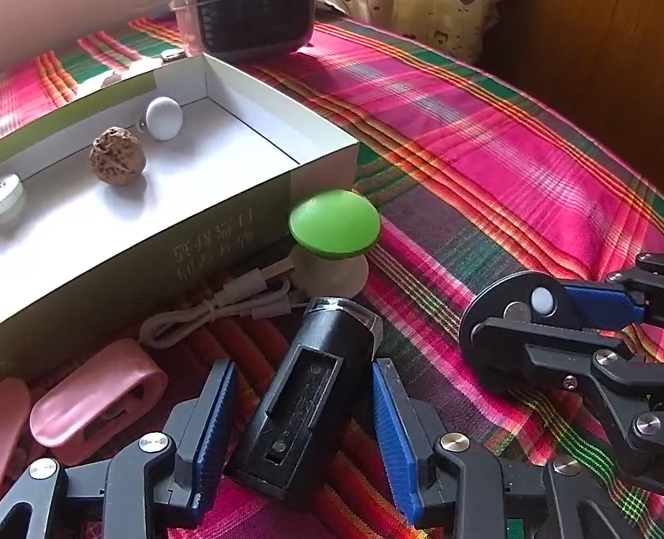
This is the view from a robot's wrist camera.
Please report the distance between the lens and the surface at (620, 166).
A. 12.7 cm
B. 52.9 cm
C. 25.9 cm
C
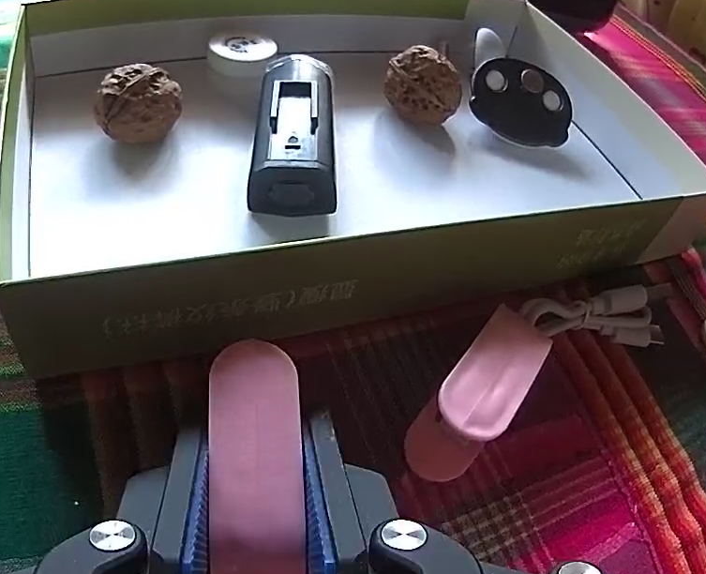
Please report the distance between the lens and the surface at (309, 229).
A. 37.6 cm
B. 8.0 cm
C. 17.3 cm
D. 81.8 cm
C
